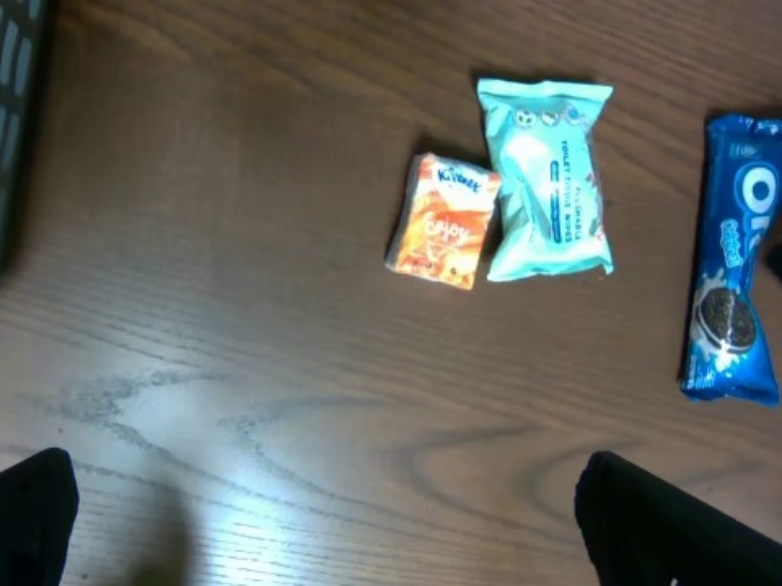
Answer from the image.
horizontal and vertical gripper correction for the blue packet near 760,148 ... right 29.8 centimeters; up 0.4 centimeters
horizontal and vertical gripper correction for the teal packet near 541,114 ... right 12.8 centimeters; up 3.1 centimeters
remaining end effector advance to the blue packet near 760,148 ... 29.6 centimeters
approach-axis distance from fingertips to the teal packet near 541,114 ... 25.5 centimeters
